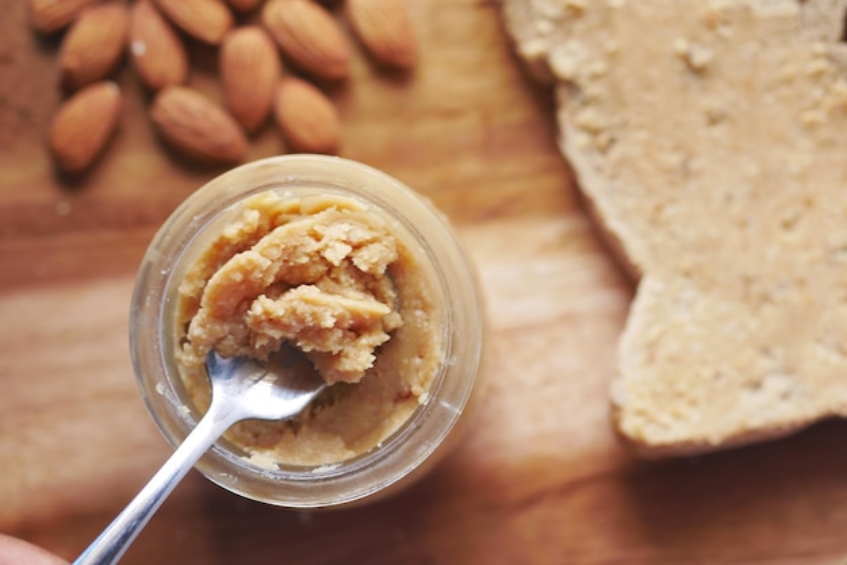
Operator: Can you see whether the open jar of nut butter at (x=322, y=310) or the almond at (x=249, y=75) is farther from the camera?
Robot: almond
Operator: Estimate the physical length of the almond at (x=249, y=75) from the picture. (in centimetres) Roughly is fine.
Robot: 2
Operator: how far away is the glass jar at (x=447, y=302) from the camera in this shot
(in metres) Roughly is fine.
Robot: 0.27
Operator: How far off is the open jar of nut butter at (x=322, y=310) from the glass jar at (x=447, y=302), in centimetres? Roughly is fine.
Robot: 3
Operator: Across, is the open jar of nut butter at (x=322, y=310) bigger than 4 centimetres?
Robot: yes
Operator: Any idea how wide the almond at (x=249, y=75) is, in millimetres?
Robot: 13
